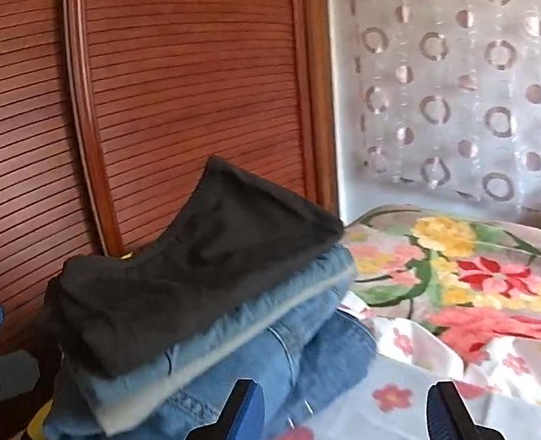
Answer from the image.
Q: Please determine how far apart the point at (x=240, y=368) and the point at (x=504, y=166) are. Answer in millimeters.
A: 1826
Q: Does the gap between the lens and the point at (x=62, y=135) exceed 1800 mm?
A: No
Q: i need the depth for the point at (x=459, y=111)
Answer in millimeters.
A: 1796
